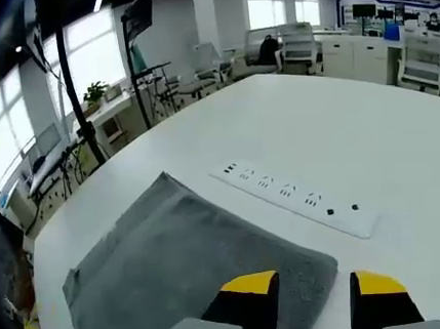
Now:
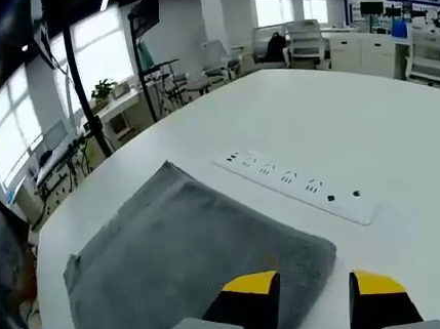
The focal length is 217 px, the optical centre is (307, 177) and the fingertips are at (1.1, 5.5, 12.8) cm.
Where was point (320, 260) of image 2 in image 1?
[323, 276]
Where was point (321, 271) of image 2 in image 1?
[324, 285]
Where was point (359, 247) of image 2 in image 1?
[360, 259]
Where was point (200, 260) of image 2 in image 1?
[202, 275]
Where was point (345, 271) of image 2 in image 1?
[346, 284]
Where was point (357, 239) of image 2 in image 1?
[357, 252]
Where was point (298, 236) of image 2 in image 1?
[301, 252]
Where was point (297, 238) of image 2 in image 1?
[300, 254]
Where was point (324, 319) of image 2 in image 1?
out of view
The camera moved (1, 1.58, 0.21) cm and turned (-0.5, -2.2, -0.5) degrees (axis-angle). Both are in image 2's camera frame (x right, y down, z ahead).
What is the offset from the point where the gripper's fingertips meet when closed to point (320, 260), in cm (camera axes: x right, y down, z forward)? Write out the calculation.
Same point in image 1: (323, 276)
Lens distortion: too large to triangulate
Estimated depth ≈ 20.5 cm
Right of the camera ≈ 1.4 cm
Down from the camera ≈ 8.3 cm
From the fingertips = (right, down, depth) - fingertips = (1.4, 8.3, 20.5) - (1.1, 5.5, 12.8) = (0.3, 2.8, 7.7) cm
If I closed now, would that point be between the fingertips? no
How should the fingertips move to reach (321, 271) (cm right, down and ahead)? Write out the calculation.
Same point in image 1: (324, 285)
Lens distortion: too large to triangulate
Estimated depth ≈ 19.8 cm
Right of the camera ≈ 1.4 cm
Down from the camera ≈ 9.2 cm
From the fingertips = (right, down, depth) - fingertips = (1.4, 9.2, 19.8) - (1.1, 5.5, 12.8) = (0.3, 3.7, 7.0) cm
If I closed now, would that point be between the fingertips? no
